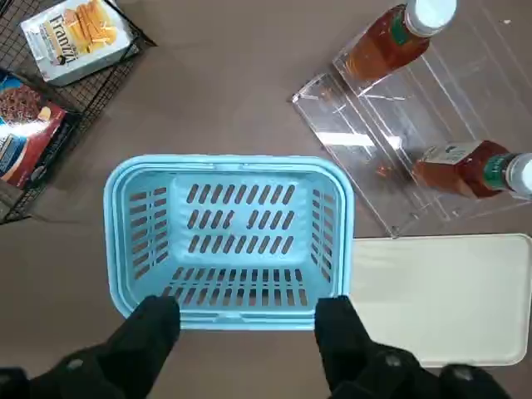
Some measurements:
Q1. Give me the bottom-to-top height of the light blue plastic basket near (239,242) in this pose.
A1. The light blue plastic basket near (239,242) rises 7.1 inches from the tabletop.

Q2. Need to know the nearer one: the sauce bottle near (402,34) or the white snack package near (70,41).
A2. Between the sauce bottle near (402,34) and the white snack package near (70,41), the lens is nearest to the sauce bottle.

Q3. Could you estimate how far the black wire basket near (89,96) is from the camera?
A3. The black wire basket near (89,96) appears at a camera distance of 22.2 inches.

